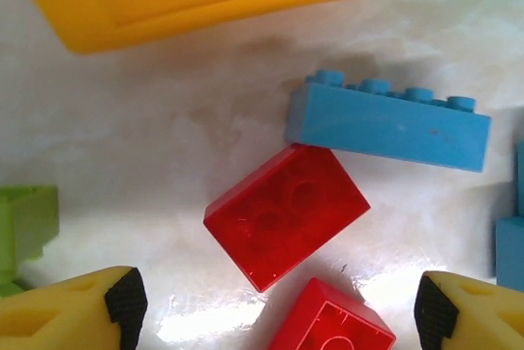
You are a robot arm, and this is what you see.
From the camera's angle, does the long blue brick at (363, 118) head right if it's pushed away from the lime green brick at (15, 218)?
Yes.
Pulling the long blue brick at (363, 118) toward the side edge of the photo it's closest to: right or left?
Right.
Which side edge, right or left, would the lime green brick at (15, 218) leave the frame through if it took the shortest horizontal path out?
Left.
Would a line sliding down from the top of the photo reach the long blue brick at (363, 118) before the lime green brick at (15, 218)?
Yes.
